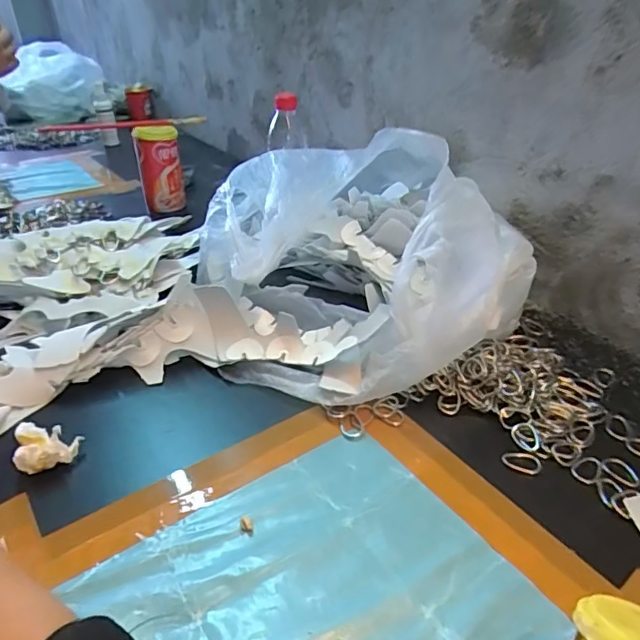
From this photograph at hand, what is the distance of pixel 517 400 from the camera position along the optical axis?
1.494 feet

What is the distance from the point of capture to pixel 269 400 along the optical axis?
465mm

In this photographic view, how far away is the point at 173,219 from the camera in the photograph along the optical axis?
70.5cm

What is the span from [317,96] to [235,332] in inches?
19.36

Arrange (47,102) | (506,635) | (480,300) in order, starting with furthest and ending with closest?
1. (47,102)
2. (480,300)
3. (506,635)

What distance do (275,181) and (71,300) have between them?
0.258 meters

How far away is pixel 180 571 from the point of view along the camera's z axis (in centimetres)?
33.3

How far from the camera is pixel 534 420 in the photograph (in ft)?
1.454

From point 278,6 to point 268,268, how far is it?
0.578m

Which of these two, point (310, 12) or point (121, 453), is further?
point (310, 12)

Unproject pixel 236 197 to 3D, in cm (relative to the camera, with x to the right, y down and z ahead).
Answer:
(-9.9, -14.5, 61.7)

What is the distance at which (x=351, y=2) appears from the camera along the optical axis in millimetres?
746

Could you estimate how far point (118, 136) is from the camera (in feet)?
3.597

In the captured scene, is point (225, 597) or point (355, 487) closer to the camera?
point (225, 597)

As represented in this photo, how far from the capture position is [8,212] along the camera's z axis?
0.784 metres

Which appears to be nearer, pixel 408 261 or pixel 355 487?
pixel 355 487

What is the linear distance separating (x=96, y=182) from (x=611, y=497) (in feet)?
3.045

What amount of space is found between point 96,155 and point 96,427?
2.715 ft

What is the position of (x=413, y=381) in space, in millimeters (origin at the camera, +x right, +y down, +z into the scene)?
(81, 53, 451)

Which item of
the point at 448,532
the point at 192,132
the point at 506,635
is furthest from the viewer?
the point at 192,132

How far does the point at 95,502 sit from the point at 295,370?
7.83 inches

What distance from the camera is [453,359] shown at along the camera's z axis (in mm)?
467

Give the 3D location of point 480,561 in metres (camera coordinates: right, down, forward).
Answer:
(0.106, 0.159, 0.344)
